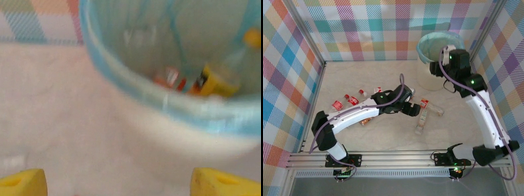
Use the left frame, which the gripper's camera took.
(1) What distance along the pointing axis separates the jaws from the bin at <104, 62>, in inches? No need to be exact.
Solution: 6
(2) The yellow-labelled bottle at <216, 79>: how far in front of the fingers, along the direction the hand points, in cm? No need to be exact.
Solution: 29
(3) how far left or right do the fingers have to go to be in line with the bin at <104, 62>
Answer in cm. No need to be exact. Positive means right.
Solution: -1
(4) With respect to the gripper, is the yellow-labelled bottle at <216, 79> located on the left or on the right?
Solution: right
